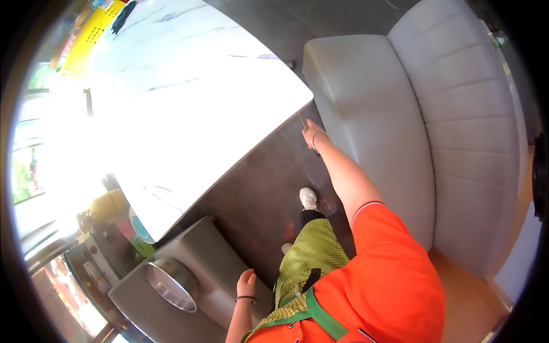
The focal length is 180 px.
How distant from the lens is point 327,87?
22.87 inches

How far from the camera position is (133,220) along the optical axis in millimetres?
816

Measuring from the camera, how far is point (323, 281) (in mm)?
264

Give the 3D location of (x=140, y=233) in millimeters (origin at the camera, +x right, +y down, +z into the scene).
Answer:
(-920, 372, 837)

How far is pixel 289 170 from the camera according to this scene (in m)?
1.065

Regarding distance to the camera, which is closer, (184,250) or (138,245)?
(184,250)

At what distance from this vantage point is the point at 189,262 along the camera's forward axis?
74.7 cm

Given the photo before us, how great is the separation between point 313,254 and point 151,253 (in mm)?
1123

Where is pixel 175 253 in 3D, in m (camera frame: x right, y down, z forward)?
(-0.548, 0.398, 0.736)

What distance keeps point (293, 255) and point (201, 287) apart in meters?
0.594

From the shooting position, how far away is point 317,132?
18.37 inches

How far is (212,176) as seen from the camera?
14.49 inches

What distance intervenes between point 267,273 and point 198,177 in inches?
51.86

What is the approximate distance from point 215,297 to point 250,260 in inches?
21.59

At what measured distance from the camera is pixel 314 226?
69.0cm

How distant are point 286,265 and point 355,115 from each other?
629mm

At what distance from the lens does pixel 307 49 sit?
1.854ft

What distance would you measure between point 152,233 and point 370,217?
0.564 m

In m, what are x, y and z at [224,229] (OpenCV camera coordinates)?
(-0.400, 0.373, 1.173)
